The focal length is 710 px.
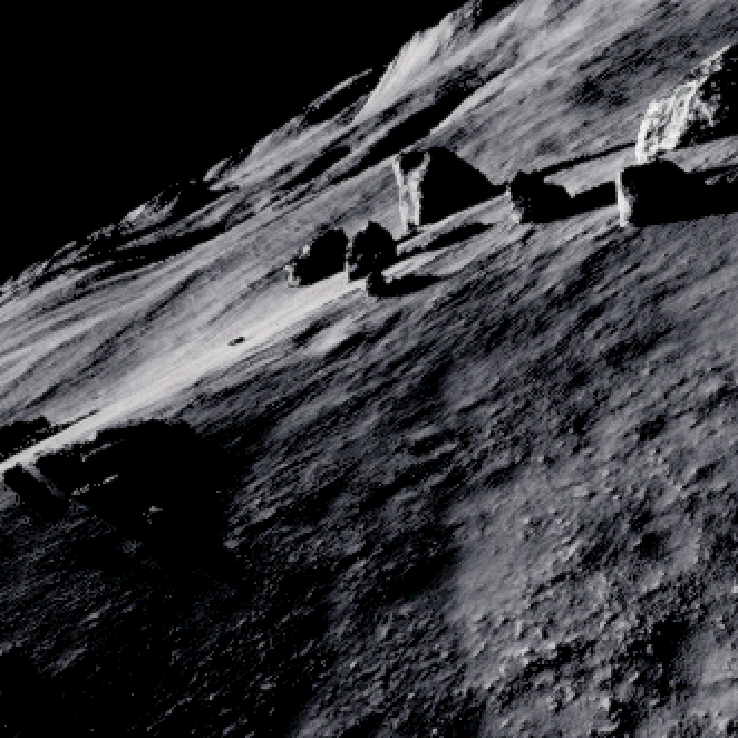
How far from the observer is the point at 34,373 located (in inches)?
2872

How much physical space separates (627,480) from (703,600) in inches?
85.5

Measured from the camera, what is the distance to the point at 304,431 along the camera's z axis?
47.4 feet

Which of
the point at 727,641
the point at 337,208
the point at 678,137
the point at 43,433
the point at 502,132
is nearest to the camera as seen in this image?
the point at 727,641

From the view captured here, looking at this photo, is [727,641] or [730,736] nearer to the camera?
[730,736]

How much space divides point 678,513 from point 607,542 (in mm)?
858

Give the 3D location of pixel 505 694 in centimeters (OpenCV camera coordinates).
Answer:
(135, 333, 748)

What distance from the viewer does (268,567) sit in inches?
416

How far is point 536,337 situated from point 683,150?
11.7 metres

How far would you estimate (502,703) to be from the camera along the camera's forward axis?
291 inches

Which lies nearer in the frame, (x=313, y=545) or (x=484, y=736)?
(x=484, y=736)

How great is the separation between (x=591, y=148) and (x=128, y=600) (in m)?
40.3

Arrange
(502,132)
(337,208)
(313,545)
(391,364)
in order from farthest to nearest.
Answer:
(337,208)
(502,132)
(391,364)
(313,545)

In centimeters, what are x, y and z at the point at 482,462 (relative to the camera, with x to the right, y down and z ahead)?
(168, 144, 1119)

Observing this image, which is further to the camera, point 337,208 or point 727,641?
point 337,208

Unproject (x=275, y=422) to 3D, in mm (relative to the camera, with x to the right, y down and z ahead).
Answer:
(-2111, 1180, 15538)

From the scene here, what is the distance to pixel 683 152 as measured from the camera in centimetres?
2193

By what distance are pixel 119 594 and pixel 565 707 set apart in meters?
7.08

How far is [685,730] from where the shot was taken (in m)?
6.50

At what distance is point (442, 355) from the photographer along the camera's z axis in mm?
15138

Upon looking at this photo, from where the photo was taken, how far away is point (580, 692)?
7187 mm

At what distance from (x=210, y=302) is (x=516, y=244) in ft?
155

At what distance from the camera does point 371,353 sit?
665 inches
